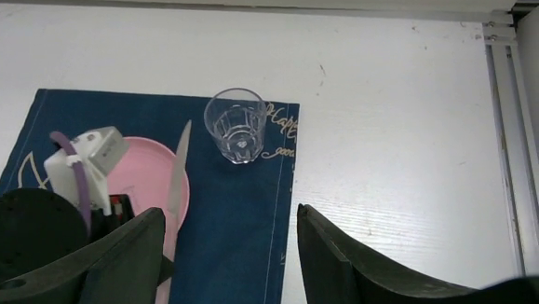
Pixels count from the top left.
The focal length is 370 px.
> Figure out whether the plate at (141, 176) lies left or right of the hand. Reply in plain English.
For alignment with the plate at (141, 176), the direction of travel is left.
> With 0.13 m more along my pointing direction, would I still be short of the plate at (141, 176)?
Yes
